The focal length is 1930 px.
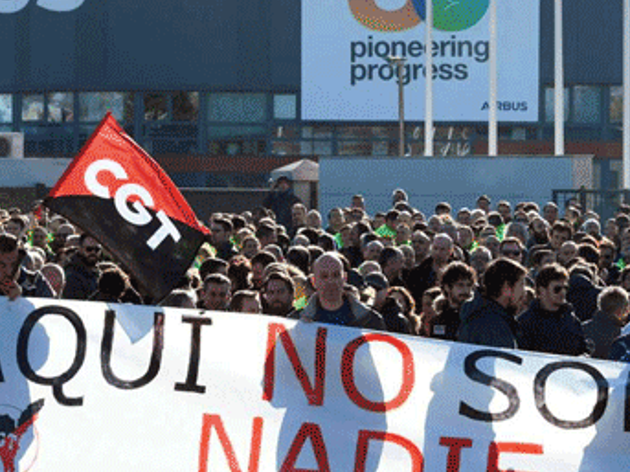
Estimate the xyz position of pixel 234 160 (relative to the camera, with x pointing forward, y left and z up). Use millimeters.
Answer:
(54092, 2255, 2105)

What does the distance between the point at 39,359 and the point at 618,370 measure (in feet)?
9.52

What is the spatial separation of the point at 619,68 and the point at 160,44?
12.8m

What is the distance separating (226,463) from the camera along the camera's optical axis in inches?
378

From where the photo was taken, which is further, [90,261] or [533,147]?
[533,147]

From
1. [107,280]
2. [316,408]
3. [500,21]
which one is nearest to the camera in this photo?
[316,408]

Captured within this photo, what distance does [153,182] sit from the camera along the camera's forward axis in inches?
424

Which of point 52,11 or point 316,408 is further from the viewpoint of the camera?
point 52,11

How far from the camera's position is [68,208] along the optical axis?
10.6 metres

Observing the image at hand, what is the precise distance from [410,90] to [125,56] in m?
8.16

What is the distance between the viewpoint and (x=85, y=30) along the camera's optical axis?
5462 cm

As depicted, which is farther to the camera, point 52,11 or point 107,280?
point 52,11

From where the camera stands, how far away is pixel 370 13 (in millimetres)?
52353

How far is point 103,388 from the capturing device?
9.77 m

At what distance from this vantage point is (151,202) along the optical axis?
10760mm

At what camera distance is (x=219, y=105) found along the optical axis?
54270mm

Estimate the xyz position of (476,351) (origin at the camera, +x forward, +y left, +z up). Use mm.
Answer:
(9642, -808, -578)

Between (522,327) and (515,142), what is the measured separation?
42652mm

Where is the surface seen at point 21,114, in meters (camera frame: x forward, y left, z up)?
(55.65, 8.40, 3.47)

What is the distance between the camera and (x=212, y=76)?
54077mm

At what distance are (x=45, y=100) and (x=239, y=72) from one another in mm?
5823

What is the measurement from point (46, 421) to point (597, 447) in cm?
274

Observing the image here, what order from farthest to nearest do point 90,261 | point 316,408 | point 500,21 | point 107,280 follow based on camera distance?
point 500,21
point 90,261
point 107,280
point 316,408
